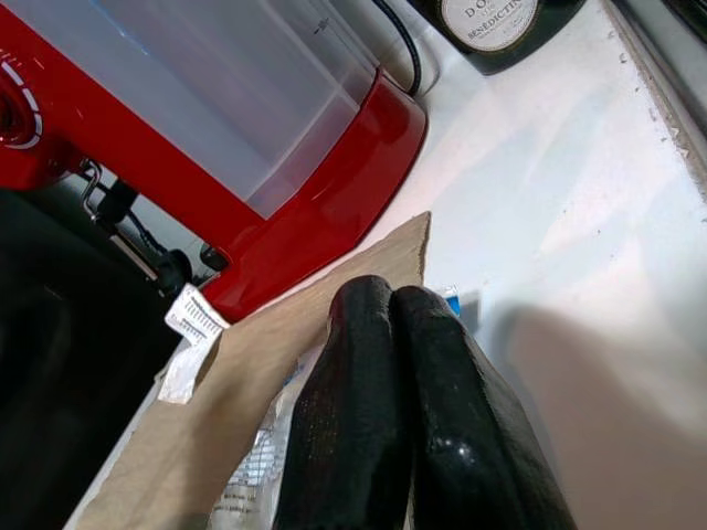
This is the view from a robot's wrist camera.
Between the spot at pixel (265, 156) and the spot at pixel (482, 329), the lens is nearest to the spot at pixel (482, 329).
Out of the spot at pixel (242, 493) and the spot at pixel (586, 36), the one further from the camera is the spot at pixel (586, 36).
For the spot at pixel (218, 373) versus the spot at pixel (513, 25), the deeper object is the spot at pixel (218, 373).
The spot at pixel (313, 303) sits 10.7 inches from the camera.
